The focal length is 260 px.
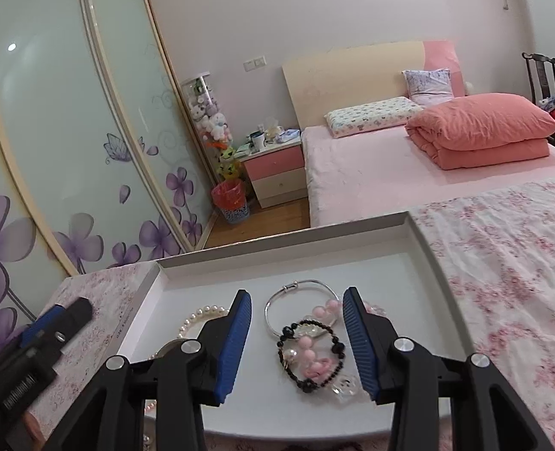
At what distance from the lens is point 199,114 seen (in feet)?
6.128

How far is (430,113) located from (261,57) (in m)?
1.425

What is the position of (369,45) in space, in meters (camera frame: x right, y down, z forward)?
(0.697, -1.431, 1.641)

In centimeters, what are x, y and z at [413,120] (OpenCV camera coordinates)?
(69.3, -54.8, 115.6)

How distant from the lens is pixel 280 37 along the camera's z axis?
169.7 centimetres

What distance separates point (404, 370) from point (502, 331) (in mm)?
164

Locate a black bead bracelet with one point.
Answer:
(311,358)

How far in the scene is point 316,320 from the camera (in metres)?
0.210

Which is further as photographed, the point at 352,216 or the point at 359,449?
the point at 352,216

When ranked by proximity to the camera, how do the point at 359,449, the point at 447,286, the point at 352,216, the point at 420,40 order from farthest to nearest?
the point at 420,40, the point at 352,216, the point at 447,286, the point at 359,449

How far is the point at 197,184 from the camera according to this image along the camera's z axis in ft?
6.773

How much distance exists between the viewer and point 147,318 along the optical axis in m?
0.289

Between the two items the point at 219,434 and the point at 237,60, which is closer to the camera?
the point at 219,434

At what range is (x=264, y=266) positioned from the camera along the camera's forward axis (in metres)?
0.303

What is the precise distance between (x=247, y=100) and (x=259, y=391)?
216.7cm

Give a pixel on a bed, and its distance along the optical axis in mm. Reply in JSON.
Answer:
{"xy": [384, 165], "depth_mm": 1116}

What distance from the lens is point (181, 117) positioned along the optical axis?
1969 mm

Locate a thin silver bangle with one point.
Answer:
[275, 306]

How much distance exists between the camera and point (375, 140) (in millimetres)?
1396

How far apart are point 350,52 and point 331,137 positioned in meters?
0.773
